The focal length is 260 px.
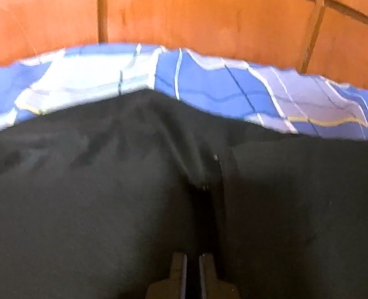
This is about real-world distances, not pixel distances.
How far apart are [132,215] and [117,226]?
1.0cm

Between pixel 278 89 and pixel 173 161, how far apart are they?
24.6 centimetres

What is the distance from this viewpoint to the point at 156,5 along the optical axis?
393 mm

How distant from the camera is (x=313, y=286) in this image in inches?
4.14

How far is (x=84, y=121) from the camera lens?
19.3 centimetres

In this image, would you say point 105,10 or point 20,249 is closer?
point 20,249

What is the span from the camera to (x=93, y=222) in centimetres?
13.9

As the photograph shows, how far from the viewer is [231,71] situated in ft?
1.248

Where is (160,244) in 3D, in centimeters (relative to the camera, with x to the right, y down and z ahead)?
(-1.3, 5.0, 13.2)

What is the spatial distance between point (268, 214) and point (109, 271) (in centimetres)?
9.1

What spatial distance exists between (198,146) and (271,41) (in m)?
0.352

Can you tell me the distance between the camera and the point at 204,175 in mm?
164

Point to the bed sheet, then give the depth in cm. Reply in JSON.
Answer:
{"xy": [214, 78], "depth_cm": 35.5}

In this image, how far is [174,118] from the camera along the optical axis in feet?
0.643

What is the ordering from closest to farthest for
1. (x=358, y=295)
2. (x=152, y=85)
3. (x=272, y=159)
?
(x=358, y=295) < (x=272, y=159) < (x=152, y=85)

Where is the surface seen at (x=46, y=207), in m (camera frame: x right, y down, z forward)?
(-0.085, 0.033, 0.144)

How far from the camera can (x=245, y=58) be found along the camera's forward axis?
1.496 ft

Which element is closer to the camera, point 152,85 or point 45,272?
point 45,272
